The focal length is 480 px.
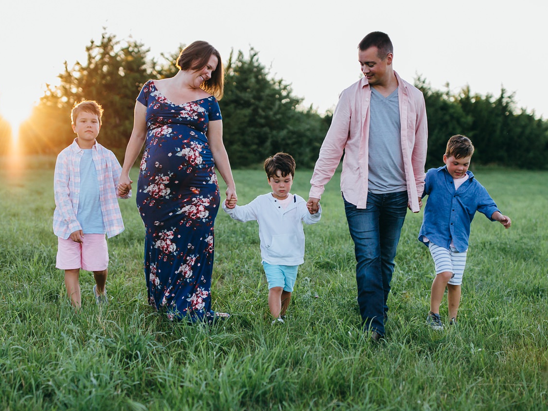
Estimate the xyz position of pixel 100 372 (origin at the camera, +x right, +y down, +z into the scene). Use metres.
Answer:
(-1.00, 0.97, 2.73)

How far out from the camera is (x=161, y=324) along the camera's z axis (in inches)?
151

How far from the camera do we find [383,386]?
2.72 meters

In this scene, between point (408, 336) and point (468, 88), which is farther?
point (468, 88)

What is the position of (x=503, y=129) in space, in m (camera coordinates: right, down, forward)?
(18.81, -6.18, 39.70)

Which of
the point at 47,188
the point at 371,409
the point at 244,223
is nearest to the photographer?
the point at 371,409

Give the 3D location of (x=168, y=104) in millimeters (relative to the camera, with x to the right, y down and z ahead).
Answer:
(-838, -798, 3879)

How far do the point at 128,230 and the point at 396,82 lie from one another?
5.72m

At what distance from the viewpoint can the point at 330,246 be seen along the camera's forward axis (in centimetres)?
707

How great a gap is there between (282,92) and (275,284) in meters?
31.7

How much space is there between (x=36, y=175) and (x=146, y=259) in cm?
2196

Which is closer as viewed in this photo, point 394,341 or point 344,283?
point 394,341

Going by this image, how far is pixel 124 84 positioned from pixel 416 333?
29.5 meters

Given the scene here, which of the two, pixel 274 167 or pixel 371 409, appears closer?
pixel 371 409

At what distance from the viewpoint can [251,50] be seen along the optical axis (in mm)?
33703

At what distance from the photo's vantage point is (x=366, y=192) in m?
3.78

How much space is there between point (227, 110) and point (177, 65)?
28.4 meters

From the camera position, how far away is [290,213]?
13.3 ft

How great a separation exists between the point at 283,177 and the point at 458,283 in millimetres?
1777

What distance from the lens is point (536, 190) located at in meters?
20.5

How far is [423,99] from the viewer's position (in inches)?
152

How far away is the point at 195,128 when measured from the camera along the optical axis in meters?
3.96

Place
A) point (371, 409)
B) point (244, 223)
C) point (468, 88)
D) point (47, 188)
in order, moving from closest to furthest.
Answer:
point (371, 409) < point (244, 223) < point (47, 188) < point (468, 88)
